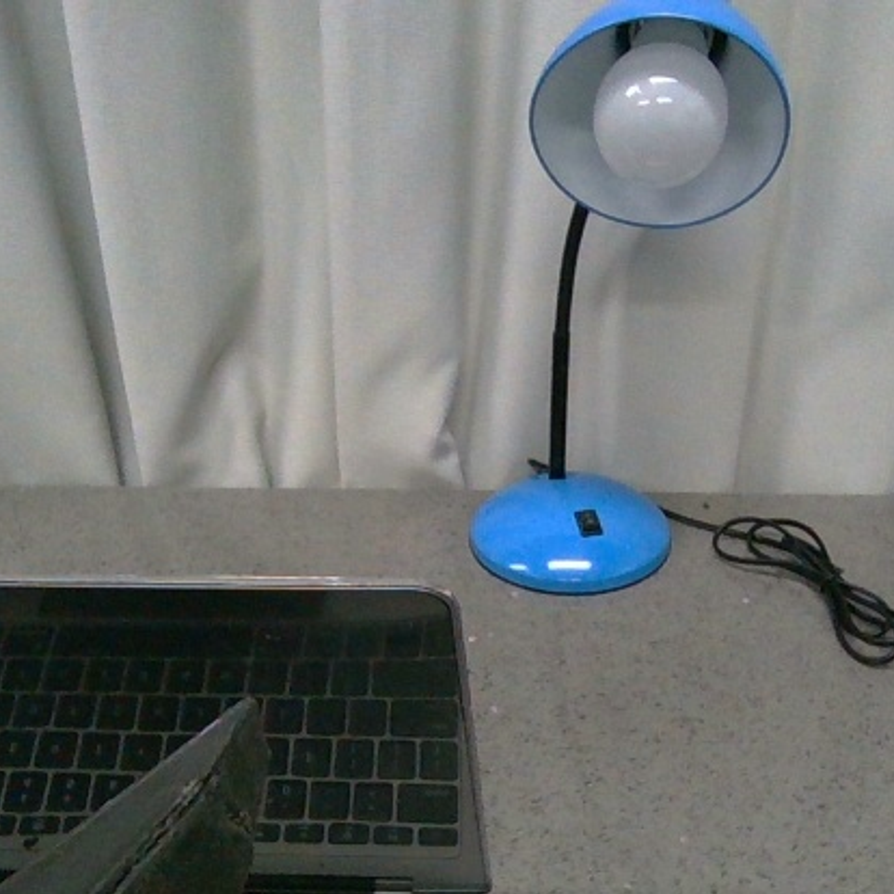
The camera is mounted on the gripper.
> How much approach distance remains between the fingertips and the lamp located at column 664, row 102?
Approx. 33.0 cm.
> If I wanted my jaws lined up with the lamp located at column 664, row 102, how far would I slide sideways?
4.7 cm right.
